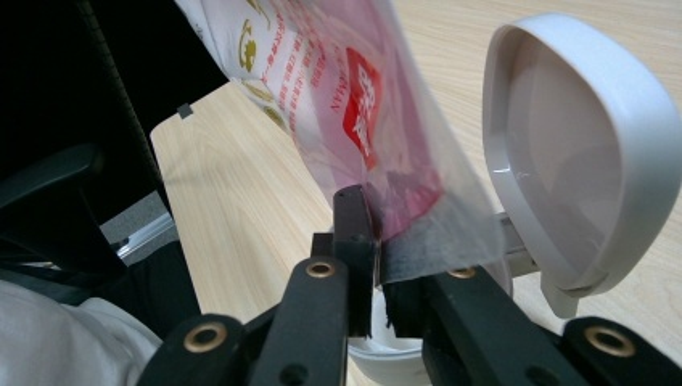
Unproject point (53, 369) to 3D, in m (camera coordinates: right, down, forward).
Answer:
(-0.209, 0.129, 0.253)

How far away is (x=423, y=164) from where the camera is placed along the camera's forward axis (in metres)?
0.07

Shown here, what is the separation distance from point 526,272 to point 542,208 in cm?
2.7

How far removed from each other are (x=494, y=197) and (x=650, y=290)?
0.11 meters

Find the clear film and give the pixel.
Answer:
(435, 242)

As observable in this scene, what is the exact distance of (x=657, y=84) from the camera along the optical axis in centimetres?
7.1

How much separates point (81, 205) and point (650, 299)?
584 millimetres

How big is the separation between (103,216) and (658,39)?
4.891 ft

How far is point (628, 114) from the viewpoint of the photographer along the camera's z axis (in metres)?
0.07

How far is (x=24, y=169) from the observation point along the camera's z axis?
17.69 inches

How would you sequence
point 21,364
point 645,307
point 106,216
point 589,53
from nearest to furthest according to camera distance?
point 589,53 < point 645,307 < point 21,364 < point 106,216

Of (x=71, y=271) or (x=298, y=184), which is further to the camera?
(x=71, y=271)

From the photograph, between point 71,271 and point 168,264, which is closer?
point 168,264

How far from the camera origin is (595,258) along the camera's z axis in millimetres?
87

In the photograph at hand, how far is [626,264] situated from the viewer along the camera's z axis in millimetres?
87

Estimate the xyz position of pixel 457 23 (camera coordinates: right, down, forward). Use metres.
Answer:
(0.159, -0.231, 0.473)

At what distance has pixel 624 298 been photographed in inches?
7.89

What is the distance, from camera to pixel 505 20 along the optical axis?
441mm
